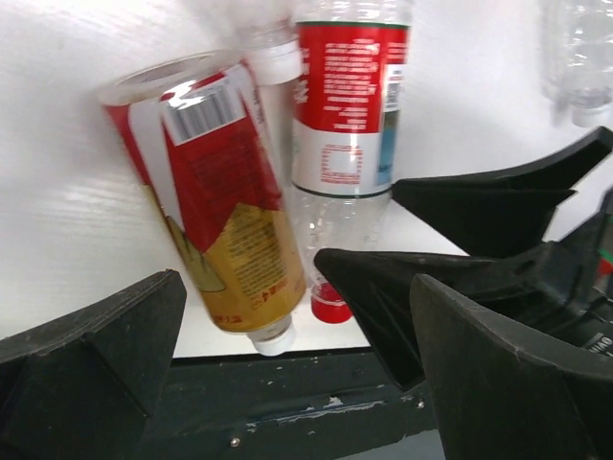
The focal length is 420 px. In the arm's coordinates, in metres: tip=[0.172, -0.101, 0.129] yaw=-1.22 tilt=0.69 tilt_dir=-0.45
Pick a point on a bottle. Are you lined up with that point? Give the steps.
Bottle: at (351, 31)
Going straight down, the gripper lands at: (233, 223)
Gap right in the picture ≈ 0.072 m
Gap up in the picture ≈ 0.084 m
Picture right, in the arm's axes = (cos(yaw), sin(yaw)) = (cos(-1.22), sin(-1.22)) = (0.344, -0.939)
Picture up, in the arm's axes = (-sin(yaw), cos(yaw)) = (0.939, 0.344)
Move = gap right · picture right + gap up · picture up = 0.072 · (0.344, -0.939) + 0.084 · (0.939, 0.344) = (0.104, -0.039) m
New position = tip + move = (0.172, -0.101) + (0.104, -0.039) = (0.276, -0.140) m
Length of the move = √(0.104² + (-0.039)²) = 0.111 m
Lined up (within 0.02 m)? 0.111 ≥ 0.02, so no
